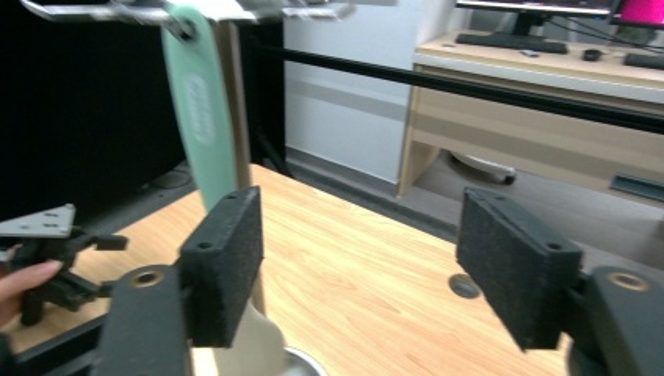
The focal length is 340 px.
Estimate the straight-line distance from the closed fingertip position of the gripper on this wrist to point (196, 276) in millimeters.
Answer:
58

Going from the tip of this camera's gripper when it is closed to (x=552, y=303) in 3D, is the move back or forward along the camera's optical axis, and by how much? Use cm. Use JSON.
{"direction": "back", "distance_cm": 4.3}

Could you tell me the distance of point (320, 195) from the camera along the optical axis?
72.5 centimetres

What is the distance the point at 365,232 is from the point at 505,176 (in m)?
1.56

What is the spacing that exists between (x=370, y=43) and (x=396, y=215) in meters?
0.80

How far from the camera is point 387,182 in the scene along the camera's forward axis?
1769 millimetres

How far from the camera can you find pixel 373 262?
0.56 meters

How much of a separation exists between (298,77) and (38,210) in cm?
132.1

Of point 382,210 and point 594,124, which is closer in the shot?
point 594,124

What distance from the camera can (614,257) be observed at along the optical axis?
1.44 metres

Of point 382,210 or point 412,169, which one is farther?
point 412,169

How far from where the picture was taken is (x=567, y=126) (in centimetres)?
124.1

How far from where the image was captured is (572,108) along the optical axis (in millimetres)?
930

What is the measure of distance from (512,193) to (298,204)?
1.57m

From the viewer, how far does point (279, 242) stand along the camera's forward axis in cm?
60.0

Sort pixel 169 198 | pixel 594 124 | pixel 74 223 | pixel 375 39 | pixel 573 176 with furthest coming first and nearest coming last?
pixel 169 198 > pixel 74 223 > pixel 375 39 > pixel 573 176 > pixel 594 124

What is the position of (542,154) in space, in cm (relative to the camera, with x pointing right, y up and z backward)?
(82.9, 13.1, -132.7)

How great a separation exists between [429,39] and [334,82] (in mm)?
483

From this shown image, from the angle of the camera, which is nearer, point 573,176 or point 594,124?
point 594,124

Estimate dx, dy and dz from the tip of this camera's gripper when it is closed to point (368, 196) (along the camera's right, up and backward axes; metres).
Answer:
(0.188, -0.041, -1.680)

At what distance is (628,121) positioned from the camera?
875 mm

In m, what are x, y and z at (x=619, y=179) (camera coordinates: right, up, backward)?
(1.042, 0.030, -1.222)

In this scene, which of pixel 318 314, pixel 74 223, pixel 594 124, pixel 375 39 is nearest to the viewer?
pixel 318 314

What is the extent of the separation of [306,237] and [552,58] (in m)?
1.24

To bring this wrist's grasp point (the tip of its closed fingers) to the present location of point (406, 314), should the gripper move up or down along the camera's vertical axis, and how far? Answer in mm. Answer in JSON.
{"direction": "down", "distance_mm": 171}

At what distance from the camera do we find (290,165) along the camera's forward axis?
2054 millimetres

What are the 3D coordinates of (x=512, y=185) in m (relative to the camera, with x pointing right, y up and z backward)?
(1.024, 0.011, -1.913)
